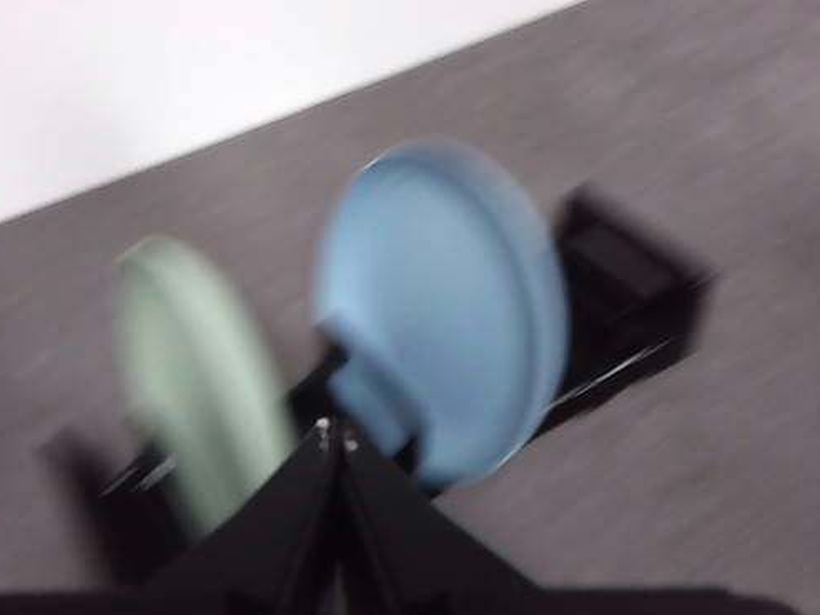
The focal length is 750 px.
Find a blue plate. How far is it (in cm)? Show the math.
Location: (441, 288)
Edges: (408, 144), (476, 476)
Size in pixels = √((476 - 408)² + (476 - 144)²) = 339 px
Real size ≈ 20.4 cm
Depth = focal length × real size / size in pixels = 750 × 20.4 / 339 = 45.1 cm
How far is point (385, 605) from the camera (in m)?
0.083
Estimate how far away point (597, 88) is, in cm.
78.7
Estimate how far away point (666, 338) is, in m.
0.506
